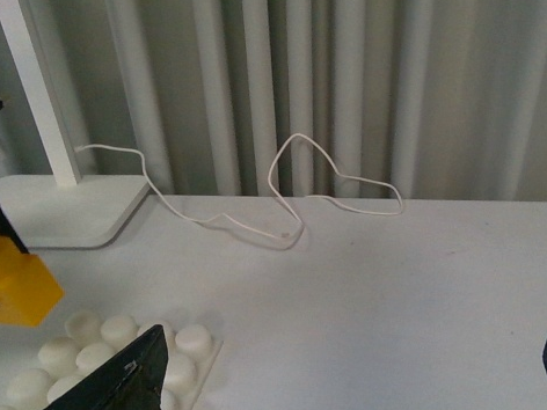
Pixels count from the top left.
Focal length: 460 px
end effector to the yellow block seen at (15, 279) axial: 14.8 centimeters
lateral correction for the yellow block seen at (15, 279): left
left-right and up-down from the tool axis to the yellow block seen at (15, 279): left by 18.4 centimeters, down by 9.2 centimeters
